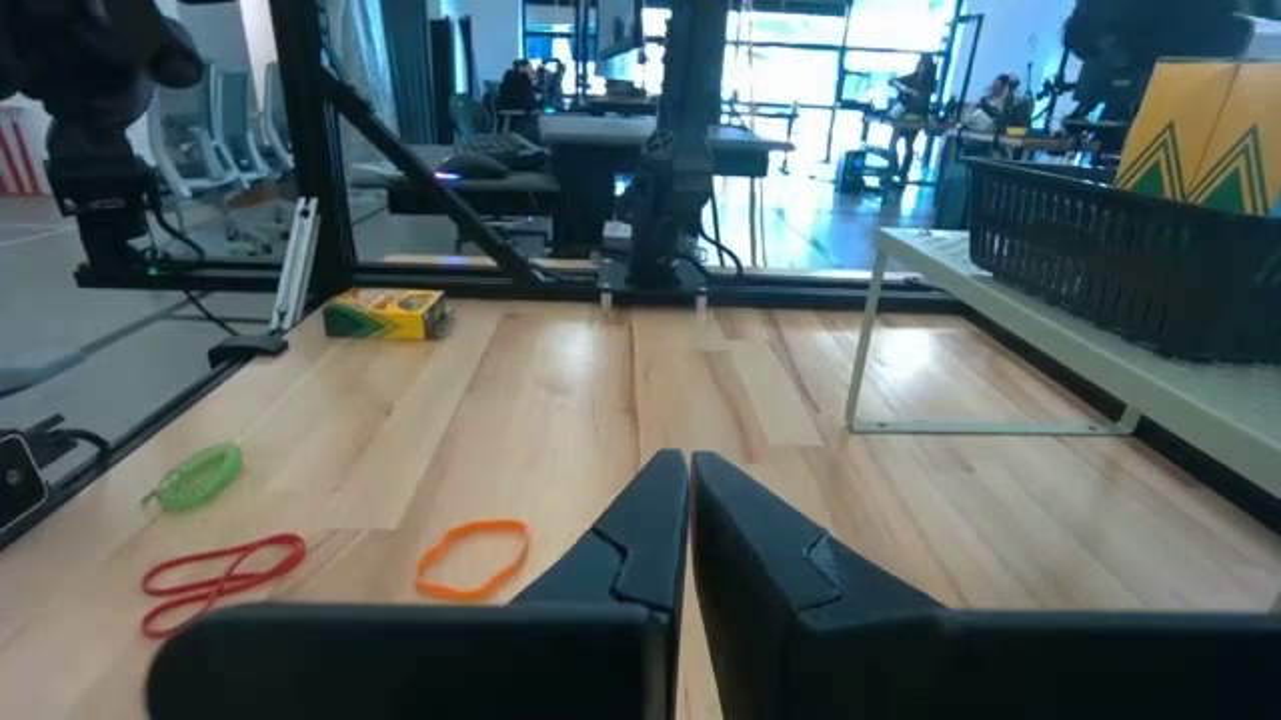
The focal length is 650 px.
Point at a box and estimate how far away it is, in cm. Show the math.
Position in the image: (367, 313)
Edge pixels: (323, 314), (447, 314)
Size in pixels = 447 - 323 = 124 px
Physical size ≈ 11.5 cm
Distance from the camera = focal length × physical size / size in pixels = 650 × 11.5 / 124 = 60.3 cm
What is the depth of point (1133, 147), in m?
0.24
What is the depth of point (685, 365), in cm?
59.5
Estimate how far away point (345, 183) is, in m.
0.70
